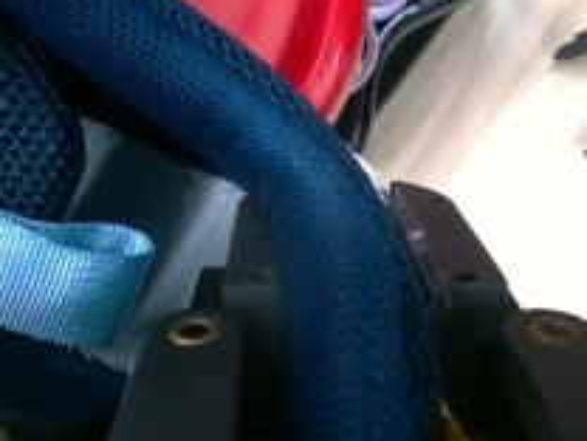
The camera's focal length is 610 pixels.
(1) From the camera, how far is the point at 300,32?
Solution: It's about 200 mm away.
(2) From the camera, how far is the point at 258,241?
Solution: It's about 91 mm away.
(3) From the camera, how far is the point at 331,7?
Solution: It's about 196 mm away.
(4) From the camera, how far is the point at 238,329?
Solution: It's about 74 mm away.
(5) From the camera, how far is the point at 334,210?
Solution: It's about 80 mm away.
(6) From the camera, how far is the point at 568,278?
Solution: It's about 489 mm away.
